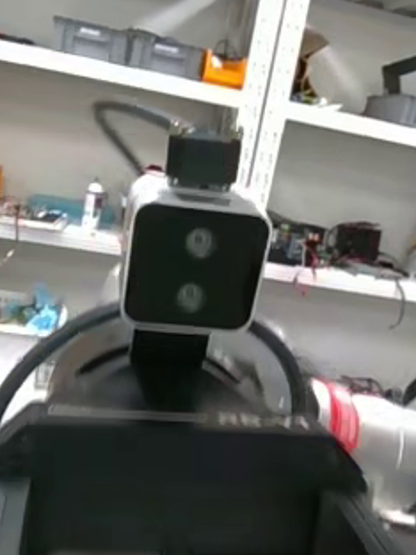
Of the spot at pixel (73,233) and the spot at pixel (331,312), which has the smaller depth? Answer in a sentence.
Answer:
Of the spot at pixel (73,233) and the spot at pixel (331,312), the camera is closer to the spot at pixel (73,233).
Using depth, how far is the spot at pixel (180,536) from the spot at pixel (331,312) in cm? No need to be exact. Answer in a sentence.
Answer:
Measured point to point, the spot at pixel (180,536) and the spot at pixel (331,312) are 291 cm apart.
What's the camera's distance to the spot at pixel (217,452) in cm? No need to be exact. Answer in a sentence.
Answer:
The distance between the lens and the spot at pixel (217,452) is 20 cm.
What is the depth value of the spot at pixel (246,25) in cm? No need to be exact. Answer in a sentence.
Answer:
The spot at pixel (246,25) has a depth from the camera of 269 cm.
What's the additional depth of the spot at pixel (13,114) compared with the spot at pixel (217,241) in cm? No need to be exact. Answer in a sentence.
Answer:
In this image, the spot at pixel (13,114) is behind the spot at pixel (217,241) by roughly 251 cm.
